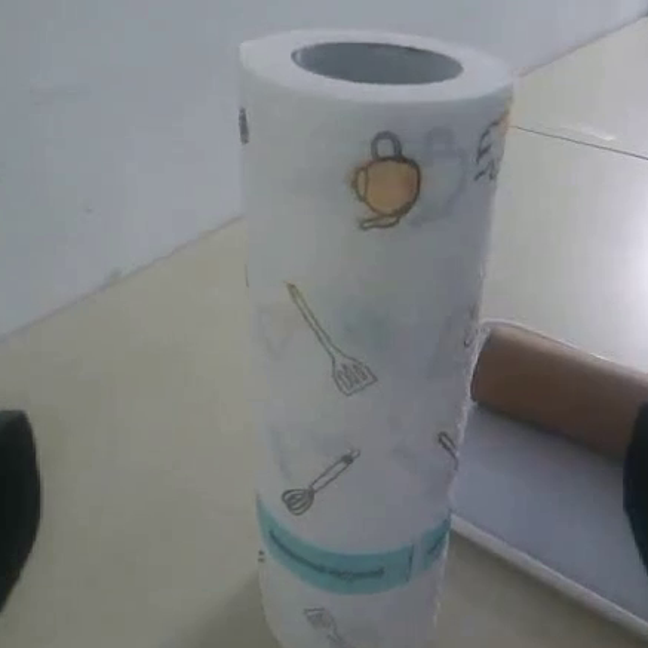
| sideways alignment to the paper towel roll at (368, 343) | right: 0.8 cm |
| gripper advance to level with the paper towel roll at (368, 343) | 9.4 cm |
